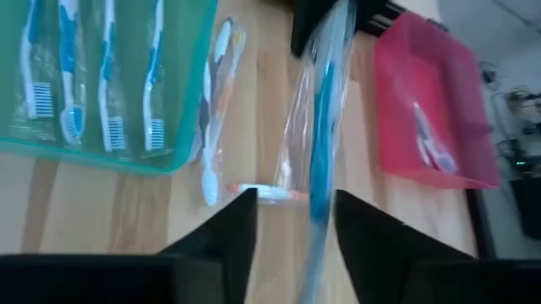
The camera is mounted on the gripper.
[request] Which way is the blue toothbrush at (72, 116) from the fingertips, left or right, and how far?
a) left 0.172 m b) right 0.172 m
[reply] a
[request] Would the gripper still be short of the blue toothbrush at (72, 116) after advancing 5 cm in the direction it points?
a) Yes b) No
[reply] a
